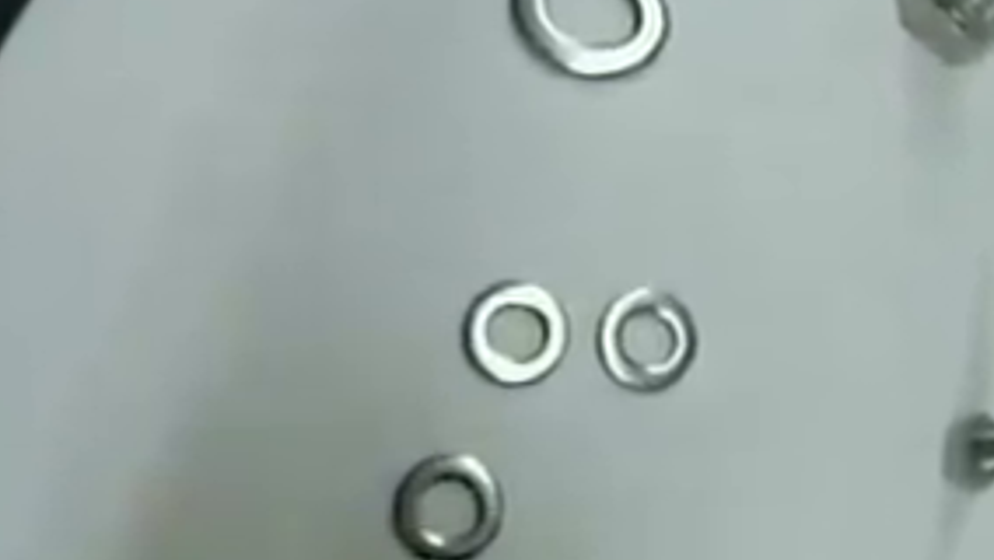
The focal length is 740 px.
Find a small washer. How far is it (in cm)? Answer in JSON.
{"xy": [649, 302], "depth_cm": 13.5}
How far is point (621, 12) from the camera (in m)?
0.151
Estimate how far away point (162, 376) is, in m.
0.132
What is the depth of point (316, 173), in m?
0.142
